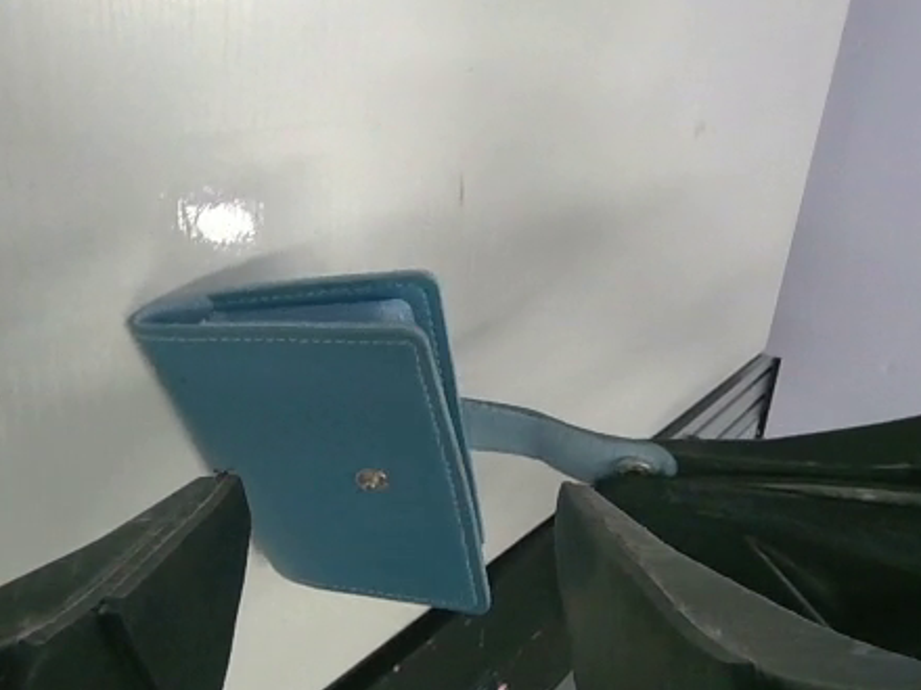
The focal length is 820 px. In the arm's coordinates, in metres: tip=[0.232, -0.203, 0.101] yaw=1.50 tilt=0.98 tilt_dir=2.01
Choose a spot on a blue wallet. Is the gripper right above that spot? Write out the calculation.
Blue wallet: pixel (310, 387)
Spot straight below the gripper: (102, 358)
Gap right in the image ≈ 0.025 m
Gap up in the image ≈ -0.004 m
Image right, in the arm's axes = (cos(yaw), sin(yaw)) = (cos(1.50), sin(1.50)) = (0.071, 0.997)
Image up, in the arm's axes = (-sin(yaw), cos(yaw)) = (-0.997, 0.071)
Move = gap right * image right + gap up * image up = 0.025 * (0.071, 0.997) + (-0.004) * (-0.997, 0.071) = (0.006, 0.025) m
New position = tip + move = (0.232, -0.203) + (0.006, 0.025) = (0.238, -0.178) m
Distance to move = sqrt(0.006^2 + 0.025^2) = 0.026 m
Lined up (within 0.02 m)? 0.026 >= 0.02, so no
